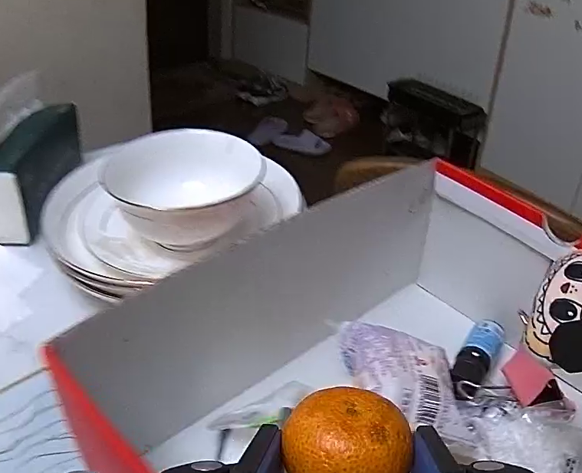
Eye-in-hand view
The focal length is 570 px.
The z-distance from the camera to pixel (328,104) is 258.6 centimeters.
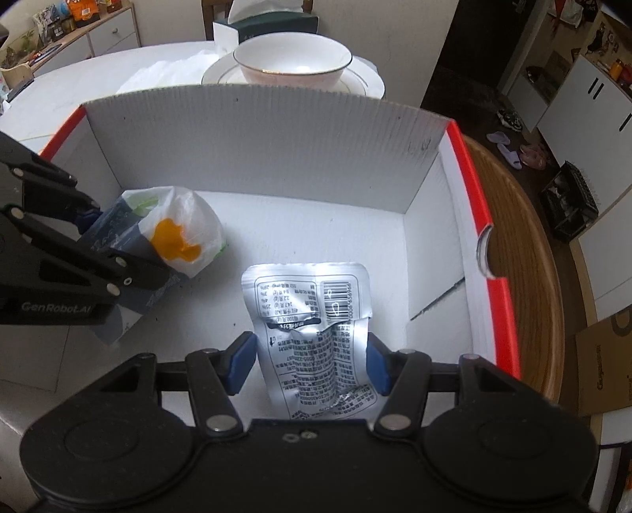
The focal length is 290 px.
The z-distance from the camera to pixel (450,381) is 8.0 centimeters.
